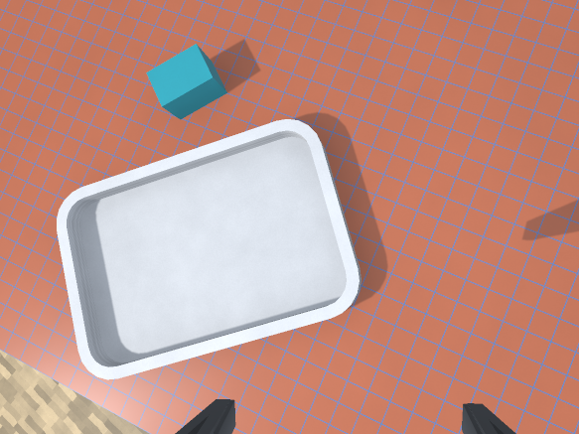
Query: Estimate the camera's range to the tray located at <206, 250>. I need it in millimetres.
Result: Approximately 247 millimetres
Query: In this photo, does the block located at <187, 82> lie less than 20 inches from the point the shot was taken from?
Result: Yes
